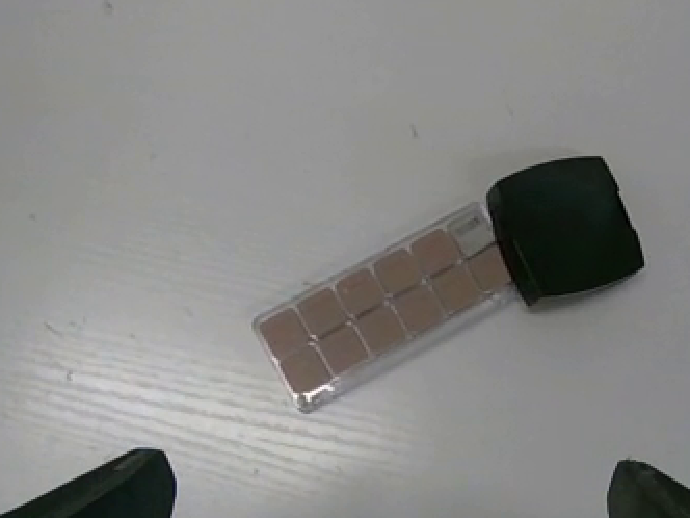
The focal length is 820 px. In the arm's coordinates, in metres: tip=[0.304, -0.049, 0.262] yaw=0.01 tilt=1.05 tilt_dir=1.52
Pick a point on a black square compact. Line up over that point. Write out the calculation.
Black square compact: at (568, 229)
Spot straight below the gripper: (348, 499)
Offset right in the picture ~ 0.101 m
Offset up in the picture ~ 0.129 m
Picture right, in the arm's axes = (cos(yaw), sin(yaw)) = (cos(0.01), sin(0.01)) = (1.000, 0.010)
Picture up, in the arm's axes = (-sin(yaw), cos(yaw)) = (-0.010, 1.000)
Move = offset right * picture right + offset up * picture up = 0.101 * (1.000, 0.010) + 0.129 * (-0.010, 1.000) = (0.100, 0.130) m
New position = tip + move = (0.304, -0.049) + (0.100, 0.130) = (0.404, 0.081) m
Length of the move = sqrt(0.100**2 + 0.130**2) = 0.164 m
Already lined up (within 0.02 m)? 0.164 >= 0.02, so no
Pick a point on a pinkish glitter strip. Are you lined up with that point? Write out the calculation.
Pinkish glitter strip: at (379, 302)
Spot straight below the gripper: (348, 499)
Offset right in the picture ~ 0.012 m
Offset up in the picture ~ 0.094 m
Picture right, in the arm's axes = (cos(yaw), sin(yaw)) = (cos(0.01), sin(0.01)) = (1.000, 0.010)
Picture up, in the arm's axes = (-sin(yaw), cos(yaw)) = (-0.010, 1.000)
Move = offset right * picture right + offset up * picture up = 0.012 * (1.000, 0.010) + 0.094 * (-0.010, 1.000) = (0.011, 0.094) m
New position = tip + move = (0.304, -0.049) + (0.011, 0.094) = (0.315, 0.045) m
Length of the move = sqrt(0.011**2 + 0.094**2) = 0.095 m
Lined up (within 0.02 m)? 0.095 >= 0.02, so no
